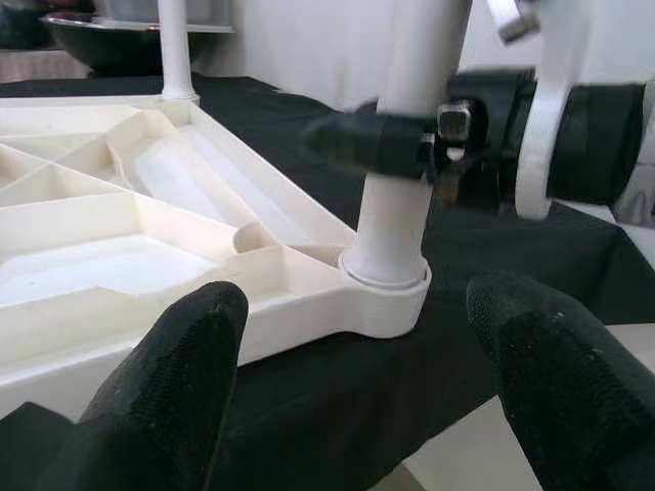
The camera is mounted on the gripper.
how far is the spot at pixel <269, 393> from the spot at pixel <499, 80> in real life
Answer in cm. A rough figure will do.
About 18 centimeters

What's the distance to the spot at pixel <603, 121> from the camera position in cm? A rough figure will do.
About 16 centimeters

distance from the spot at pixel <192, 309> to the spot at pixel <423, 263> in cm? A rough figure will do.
About 19 centimeters

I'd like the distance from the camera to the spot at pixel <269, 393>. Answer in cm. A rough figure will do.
About 21 centimeters

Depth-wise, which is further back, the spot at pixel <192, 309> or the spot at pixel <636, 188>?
The spot at pixel <636, 188>

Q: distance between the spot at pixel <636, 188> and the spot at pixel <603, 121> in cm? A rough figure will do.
About 3 centimeters

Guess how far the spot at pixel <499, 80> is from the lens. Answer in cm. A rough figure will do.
About 18 centimeters

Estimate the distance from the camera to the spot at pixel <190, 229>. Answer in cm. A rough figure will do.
About 30 centimeters

